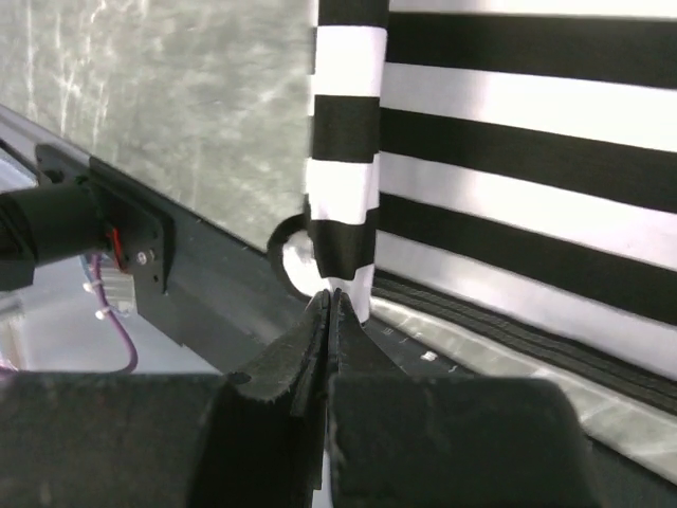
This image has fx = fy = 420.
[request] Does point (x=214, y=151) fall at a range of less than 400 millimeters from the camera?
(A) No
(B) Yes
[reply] (B) Yes
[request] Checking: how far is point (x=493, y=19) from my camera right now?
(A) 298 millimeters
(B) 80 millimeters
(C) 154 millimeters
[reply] (C) 154 millimeters
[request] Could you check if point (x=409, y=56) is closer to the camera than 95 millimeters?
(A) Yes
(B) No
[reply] (B) No
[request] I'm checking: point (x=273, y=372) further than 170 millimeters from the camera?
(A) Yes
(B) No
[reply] (B) No
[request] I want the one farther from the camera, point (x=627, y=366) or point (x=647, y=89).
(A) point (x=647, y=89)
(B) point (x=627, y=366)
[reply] (B) point (x=627, y=366)
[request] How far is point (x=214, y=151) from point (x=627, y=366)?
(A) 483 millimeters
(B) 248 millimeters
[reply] (B) 248 millimeters
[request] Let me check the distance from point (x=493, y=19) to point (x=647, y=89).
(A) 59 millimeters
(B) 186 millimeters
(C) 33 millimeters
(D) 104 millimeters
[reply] (A) 59 millimeters
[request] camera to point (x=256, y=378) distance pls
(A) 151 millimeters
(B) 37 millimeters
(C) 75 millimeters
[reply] (C) 75 millimeters
